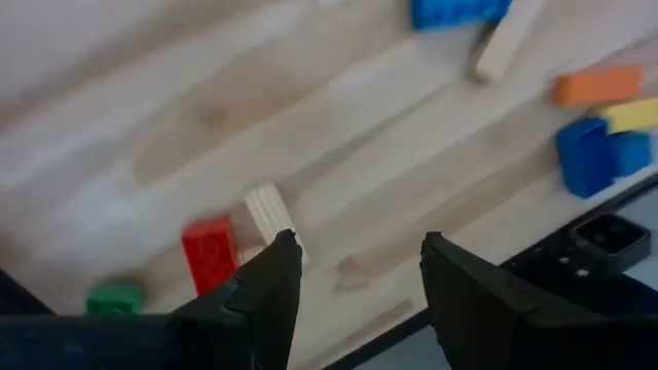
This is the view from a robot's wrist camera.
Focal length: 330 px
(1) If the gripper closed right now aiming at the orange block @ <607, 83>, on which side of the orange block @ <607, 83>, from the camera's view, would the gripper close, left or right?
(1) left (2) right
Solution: (1)
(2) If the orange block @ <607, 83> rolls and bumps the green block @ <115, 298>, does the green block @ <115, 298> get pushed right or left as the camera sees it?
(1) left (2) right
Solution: (1)
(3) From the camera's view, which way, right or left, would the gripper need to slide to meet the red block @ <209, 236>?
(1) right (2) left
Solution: (2)
